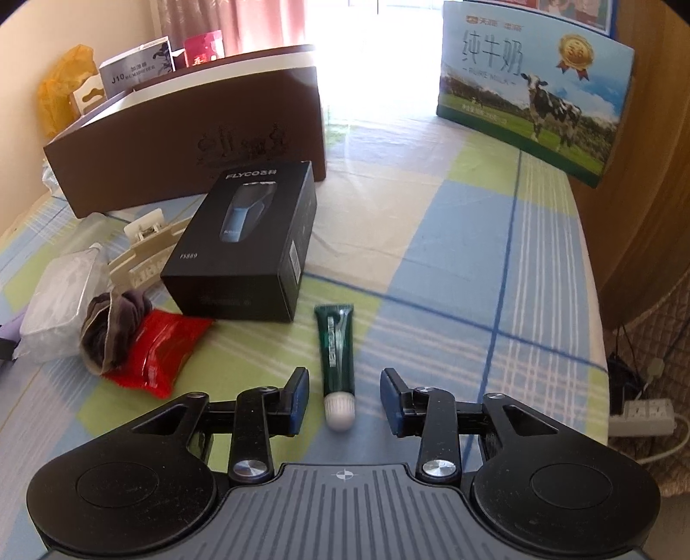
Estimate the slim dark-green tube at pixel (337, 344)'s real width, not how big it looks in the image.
17 mm
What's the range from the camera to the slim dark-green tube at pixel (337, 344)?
177 mm
